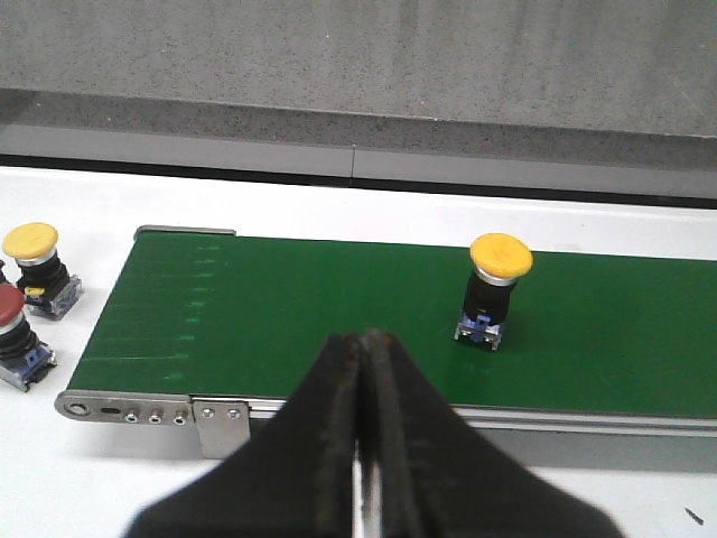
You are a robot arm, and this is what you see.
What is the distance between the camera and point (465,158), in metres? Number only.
0.590
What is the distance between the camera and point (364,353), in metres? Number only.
0.112
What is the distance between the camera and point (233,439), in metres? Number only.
0.360
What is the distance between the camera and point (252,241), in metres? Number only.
0.441
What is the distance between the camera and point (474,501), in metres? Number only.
0.062
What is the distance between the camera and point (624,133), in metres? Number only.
0.559
